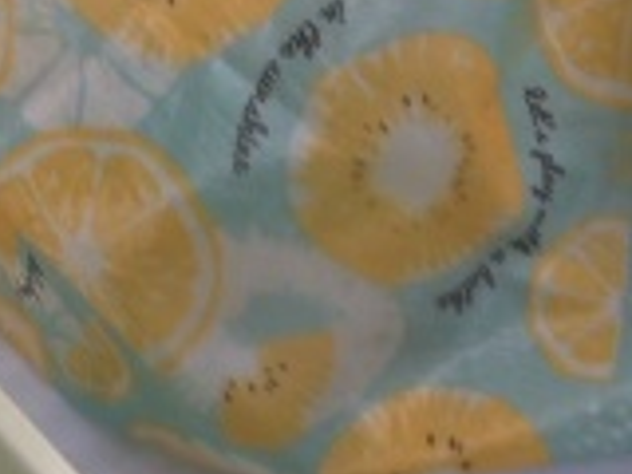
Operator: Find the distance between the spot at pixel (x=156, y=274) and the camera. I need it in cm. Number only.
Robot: 17.4
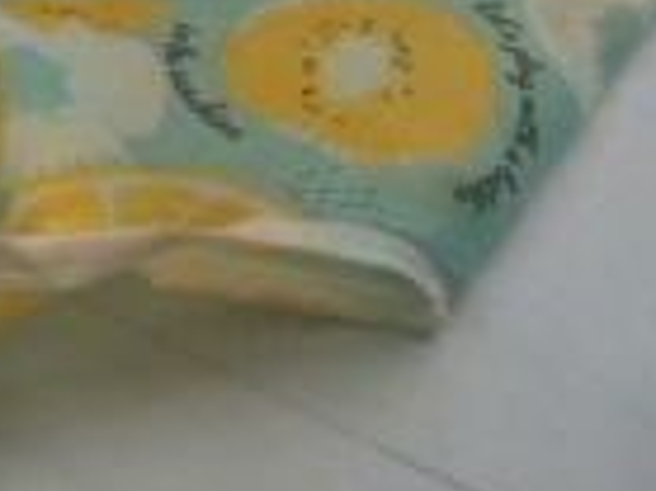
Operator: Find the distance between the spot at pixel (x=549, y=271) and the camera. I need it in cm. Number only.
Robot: 18.5
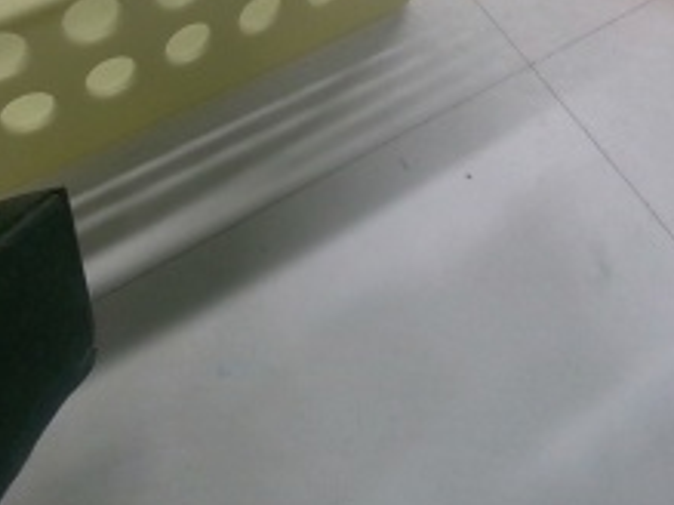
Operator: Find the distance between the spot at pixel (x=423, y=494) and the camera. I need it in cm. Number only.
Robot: 11.5
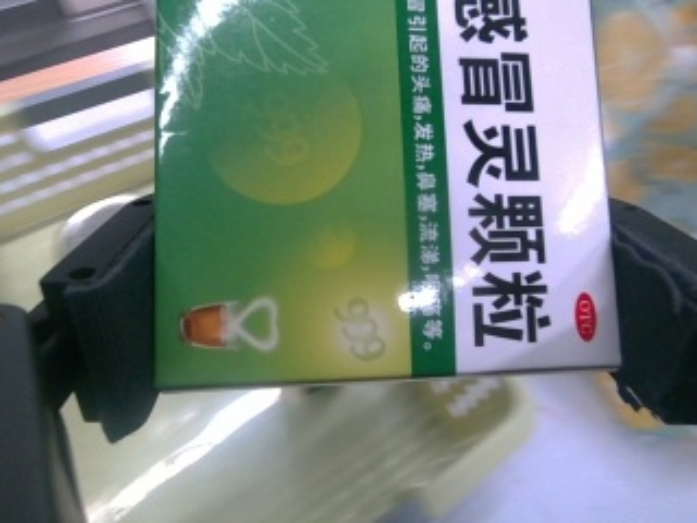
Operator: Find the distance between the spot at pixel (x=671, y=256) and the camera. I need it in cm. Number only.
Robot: 7.6
